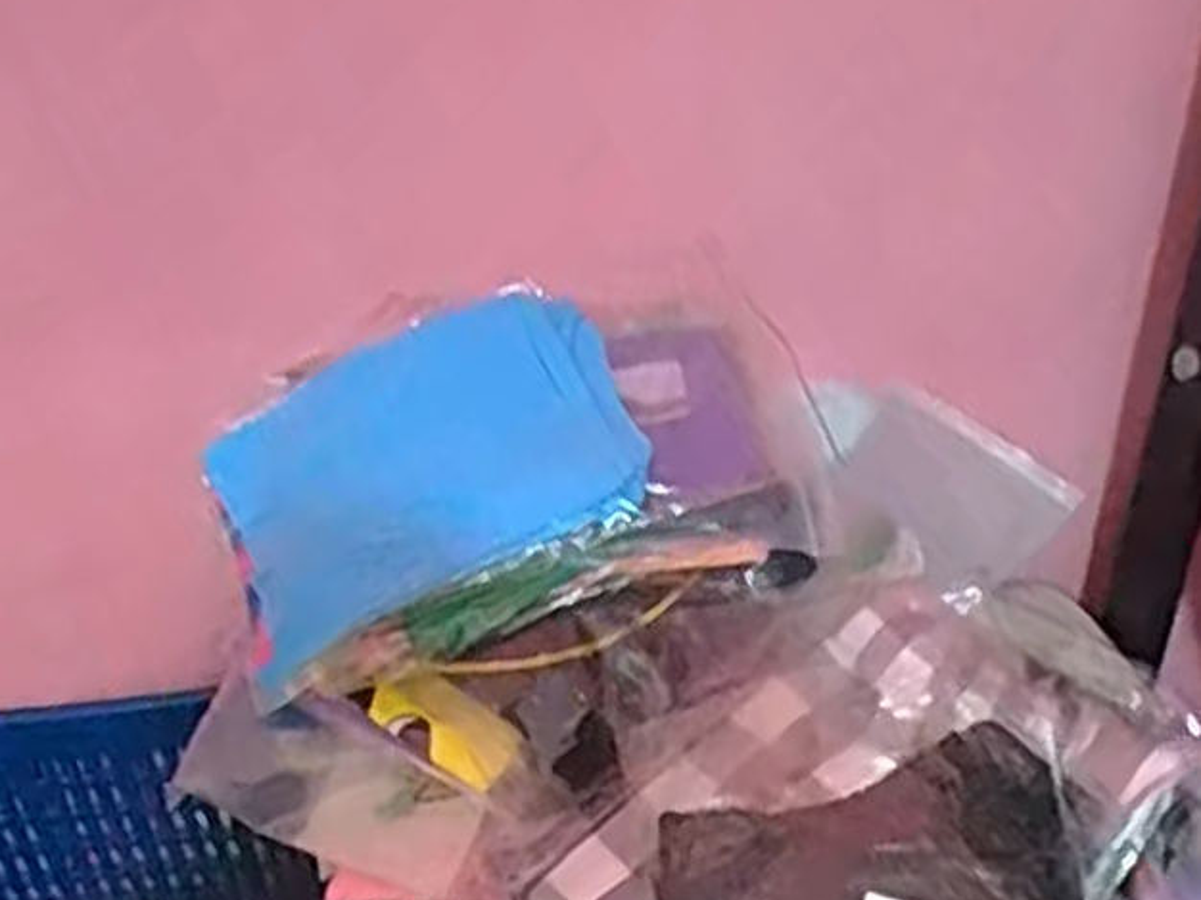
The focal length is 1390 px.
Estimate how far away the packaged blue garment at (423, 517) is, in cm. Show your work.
Opposite edges: (242, 561), (609, 363)
Actual size ~ 21.6 cm
Size in pixels = sqrt((609 - 242)**2 + (561 - 363)**2) = 417 px
Depth = focal length * actual size / size in pixels = 1390 * 21.6 / 417 = 72.0 cm
